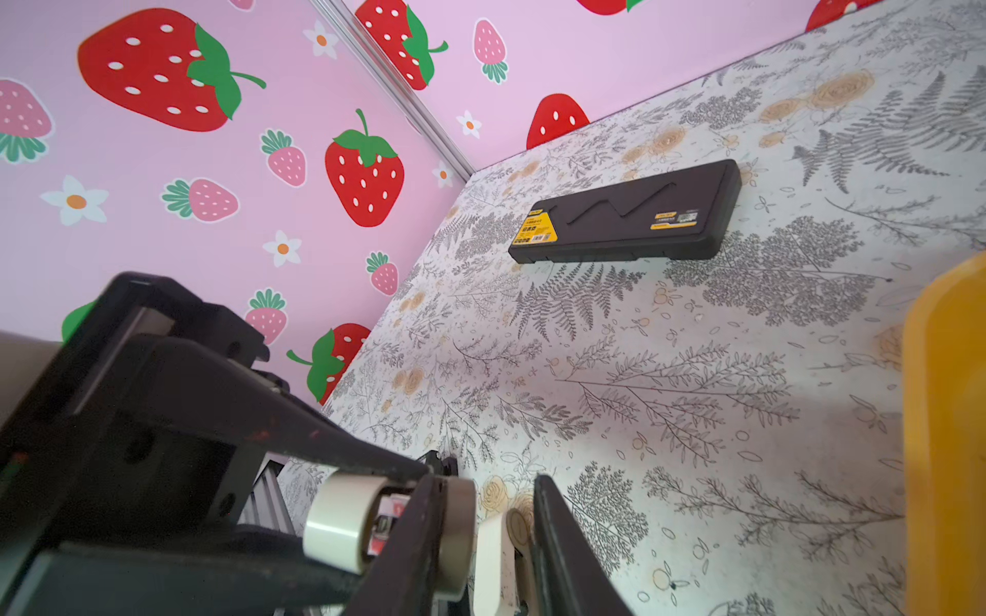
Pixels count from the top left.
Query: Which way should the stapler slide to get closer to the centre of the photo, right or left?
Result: right
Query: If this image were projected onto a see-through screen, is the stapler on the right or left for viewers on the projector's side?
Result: left
